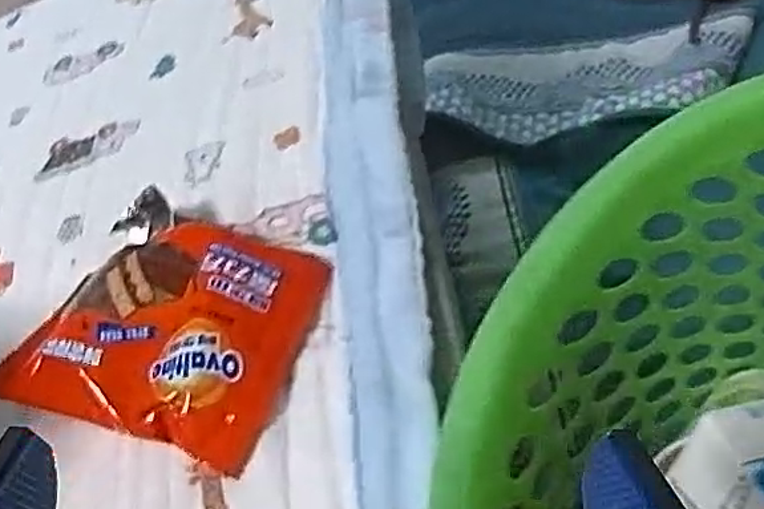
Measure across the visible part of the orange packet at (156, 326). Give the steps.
True size ≈ 8.0 cm
Edge pixels: (121, 431), (193, 220)
Size in pixels = √((193 - 121)² + (431 - 220)²) = 223 px
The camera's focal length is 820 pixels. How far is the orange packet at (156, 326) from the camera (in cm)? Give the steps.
Distance from the camera = focal length · true size / size in pixels = 820 · 8.0 / 223 = 29.4 cm
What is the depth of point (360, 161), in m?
0.332
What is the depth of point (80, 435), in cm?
28.2
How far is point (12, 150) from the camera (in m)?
0.429
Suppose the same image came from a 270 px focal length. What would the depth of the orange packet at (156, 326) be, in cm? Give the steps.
Distance from the camera = focal length · true size / size in pixels = 270 · 8.0 / 223 = 9.7 cm
